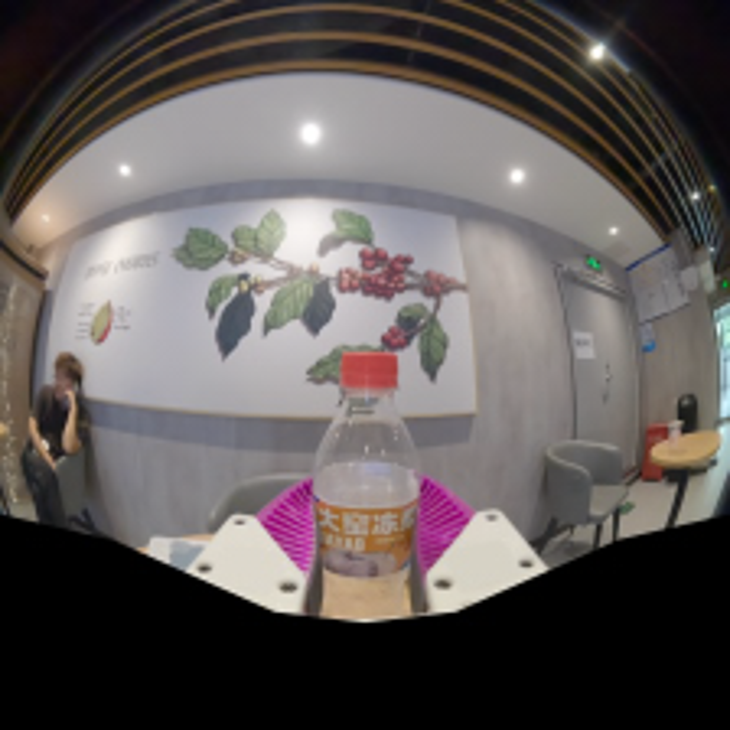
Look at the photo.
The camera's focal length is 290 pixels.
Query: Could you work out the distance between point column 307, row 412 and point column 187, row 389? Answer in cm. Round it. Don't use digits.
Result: Sixty-one centimetres.
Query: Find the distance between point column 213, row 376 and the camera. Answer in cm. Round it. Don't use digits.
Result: One hundred twenty-one centimetres.
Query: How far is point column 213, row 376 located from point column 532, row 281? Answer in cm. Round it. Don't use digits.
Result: Two hundred five centimetres.
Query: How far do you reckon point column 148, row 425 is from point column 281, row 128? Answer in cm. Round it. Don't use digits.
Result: One hundred seventy-four centimetres.
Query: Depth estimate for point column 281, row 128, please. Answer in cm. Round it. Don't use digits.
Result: One hundred nine centimetres.
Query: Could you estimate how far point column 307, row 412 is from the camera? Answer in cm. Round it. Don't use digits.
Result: One hundred twenty-six centimetres.
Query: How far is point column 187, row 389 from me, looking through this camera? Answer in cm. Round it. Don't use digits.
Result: One hundred eighteen centimetres.
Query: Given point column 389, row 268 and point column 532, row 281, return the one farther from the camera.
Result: Point column 532, row 281.
